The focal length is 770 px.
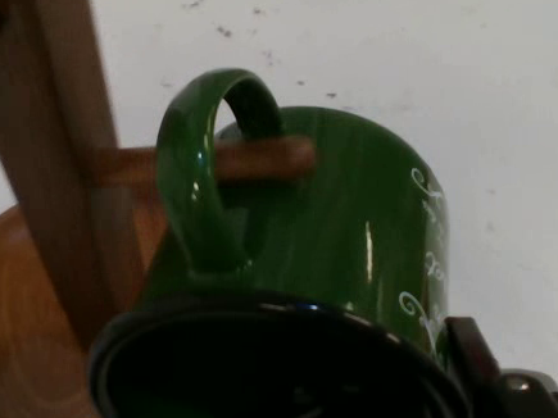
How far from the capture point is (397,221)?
0.163m

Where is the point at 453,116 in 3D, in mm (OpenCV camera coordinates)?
(92, -49, 408)

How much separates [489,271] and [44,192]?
22.4 cm

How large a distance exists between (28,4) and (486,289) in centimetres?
26.1

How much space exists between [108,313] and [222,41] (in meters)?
0.215

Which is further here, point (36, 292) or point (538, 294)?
point (538, 294)

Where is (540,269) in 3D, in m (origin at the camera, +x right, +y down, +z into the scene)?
(0.122, 0.028, 0.359)

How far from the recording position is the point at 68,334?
314mm

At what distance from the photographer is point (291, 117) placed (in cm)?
18.4

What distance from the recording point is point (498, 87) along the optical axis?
16.51 inches

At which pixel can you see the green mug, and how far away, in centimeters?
[334, 230], 15.1 centimeters

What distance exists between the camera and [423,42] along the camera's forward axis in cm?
43.6

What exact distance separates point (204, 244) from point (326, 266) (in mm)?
24

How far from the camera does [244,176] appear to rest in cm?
16.5

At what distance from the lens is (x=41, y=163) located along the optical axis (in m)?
0.190

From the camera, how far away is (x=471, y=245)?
1.199ft

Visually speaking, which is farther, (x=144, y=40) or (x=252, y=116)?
(x=144, y=40)

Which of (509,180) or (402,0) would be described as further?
(402,0)
